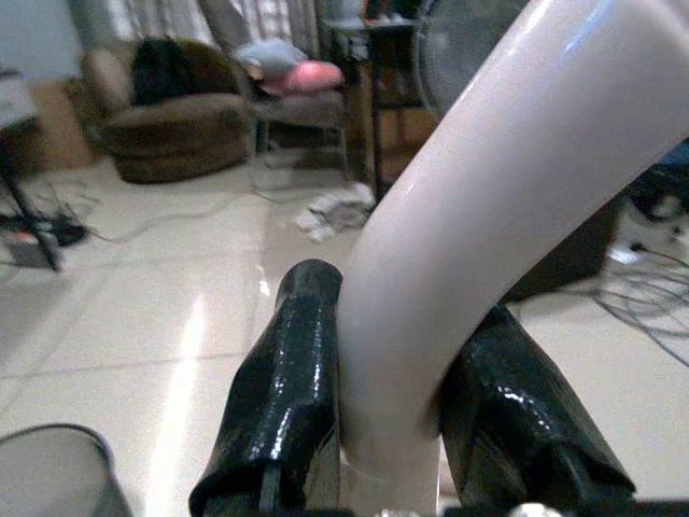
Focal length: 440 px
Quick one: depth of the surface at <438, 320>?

62 mm

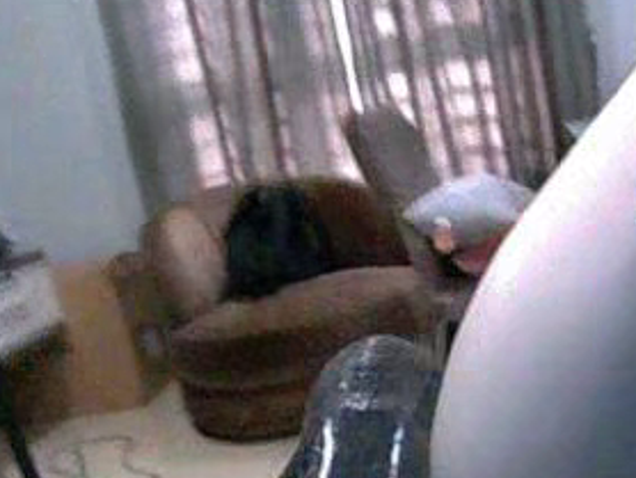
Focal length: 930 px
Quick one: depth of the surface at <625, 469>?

60 mm

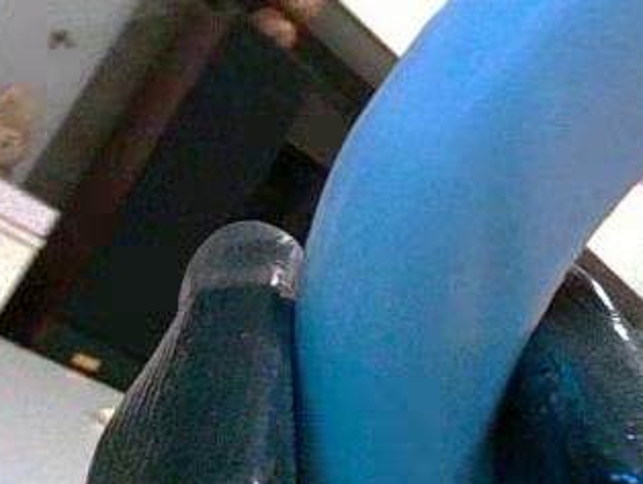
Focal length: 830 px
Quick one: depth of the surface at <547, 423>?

65 mm

